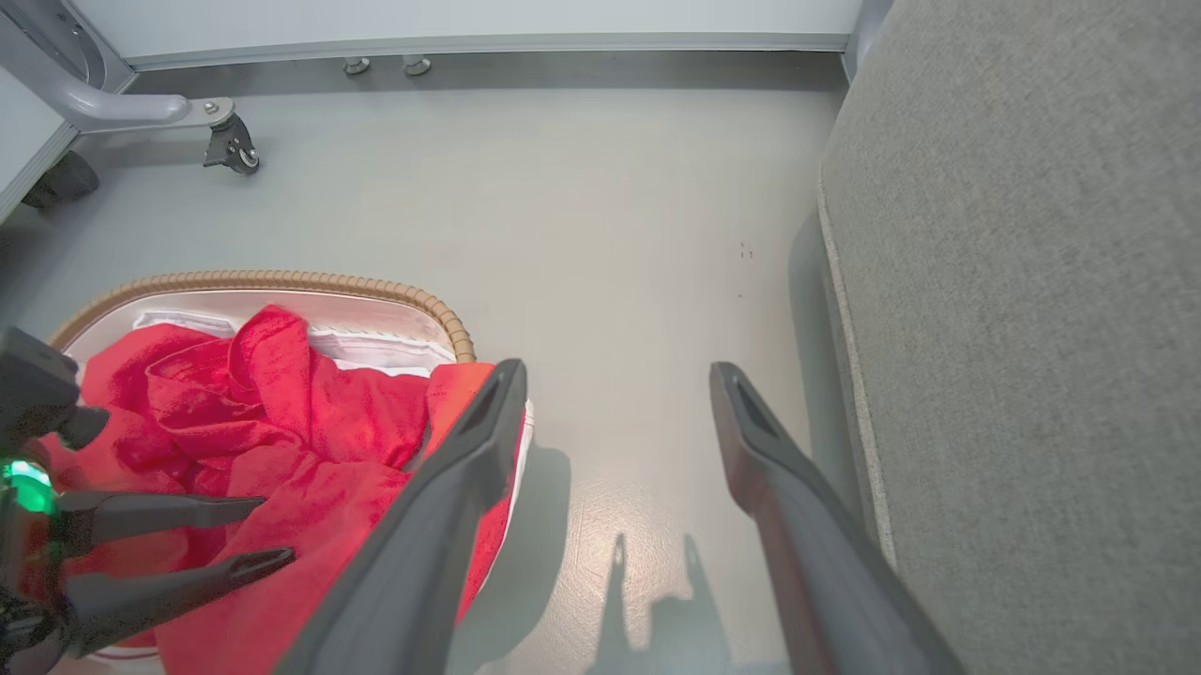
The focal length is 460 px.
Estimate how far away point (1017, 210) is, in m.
0.16
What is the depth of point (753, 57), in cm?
61.0
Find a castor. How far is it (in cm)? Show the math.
Position in the image: (229, 151)
Edges: (230, 168), (241, 119)
Size in the image = sqrt((241 - 230)**2 + (168 - 119)**2) = 50 px
True size ~ 6.1 cm
Depth = focal length * true size / size in the image = 460 * 6.1 / 50 = 56.1 cm
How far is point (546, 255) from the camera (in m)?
0.47
